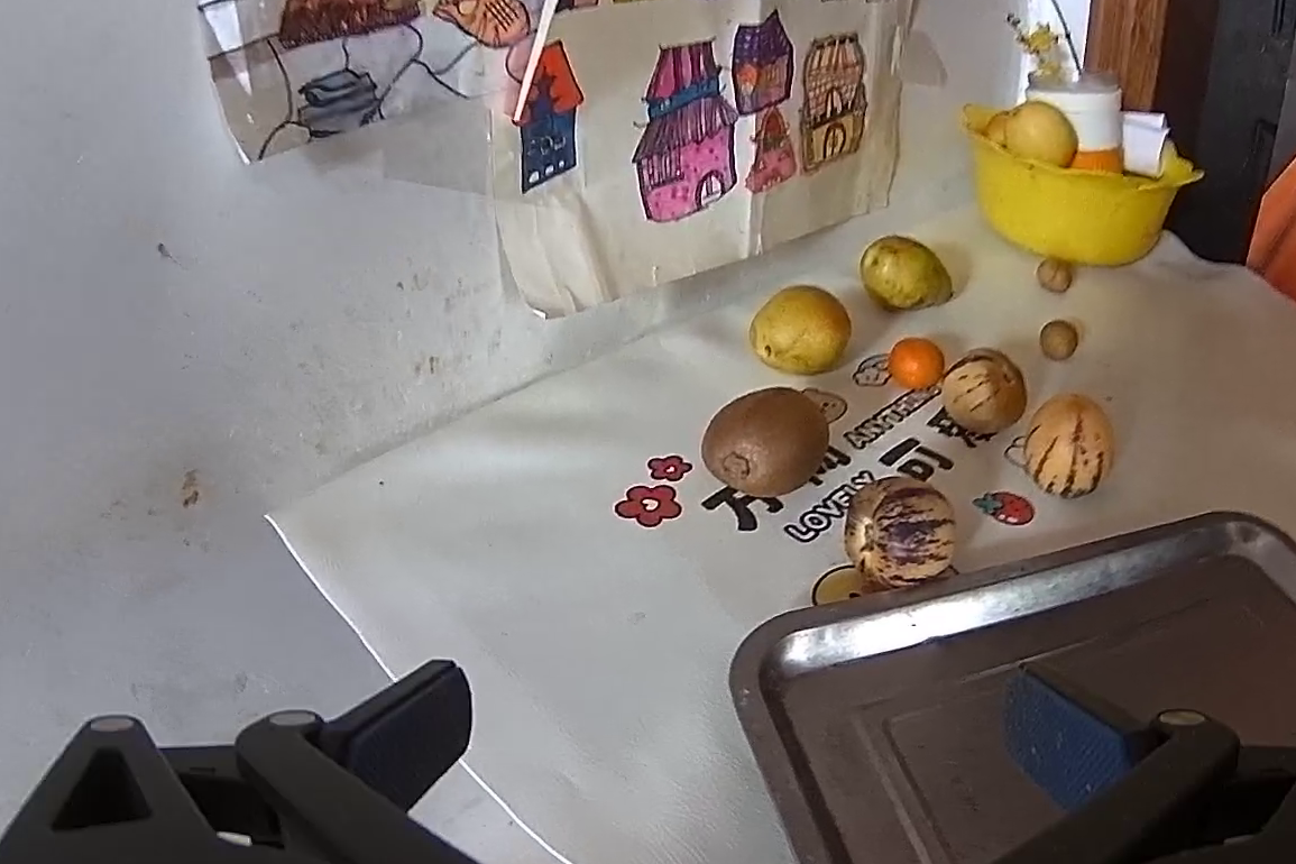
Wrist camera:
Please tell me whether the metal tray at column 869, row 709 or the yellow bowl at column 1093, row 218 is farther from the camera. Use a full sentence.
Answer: Of the two, the metal tray at column 869, row 709 and the yellow bowl at column 1093, row 218, the farther is the yellow bowl.
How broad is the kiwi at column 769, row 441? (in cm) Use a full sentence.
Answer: The kiwi at column 769, row 441 measures 6.2 cm across.
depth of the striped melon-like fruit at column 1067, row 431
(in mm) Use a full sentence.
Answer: The camera sees the striped melon-like fruit at column 1067, row 431 at a depth of 397 mm.
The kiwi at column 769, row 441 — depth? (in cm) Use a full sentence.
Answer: Relative to the camera, the kiwi at column 769, row 441 sits at a depth of 38.8 cm.
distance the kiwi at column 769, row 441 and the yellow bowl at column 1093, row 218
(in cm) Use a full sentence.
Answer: As the crow flies, the kiwi at column 769, row 441 to the yellow bowl at column 1093, row 218 is 39.6 cm.
